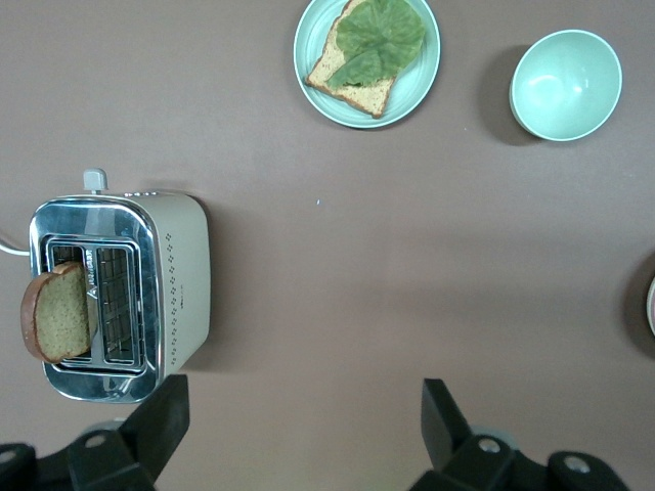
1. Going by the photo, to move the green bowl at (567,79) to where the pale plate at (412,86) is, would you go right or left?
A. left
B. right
A
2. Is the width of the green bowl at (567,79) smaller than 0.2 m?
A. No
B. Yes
B
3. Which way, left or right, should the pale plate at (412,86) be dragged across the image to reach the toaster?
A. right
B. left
B
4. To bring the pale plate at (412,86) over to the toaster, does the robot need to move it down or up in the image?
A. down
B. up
A
